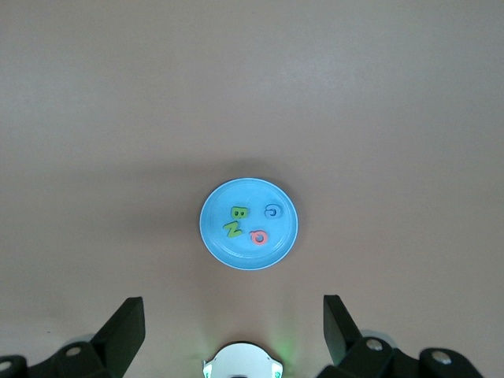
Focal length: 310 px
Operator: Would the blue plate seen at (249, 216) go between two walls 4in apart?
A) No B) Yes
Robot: A
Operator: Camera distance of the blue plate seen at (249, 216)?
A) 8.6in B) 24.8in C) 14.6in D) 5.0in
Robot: B
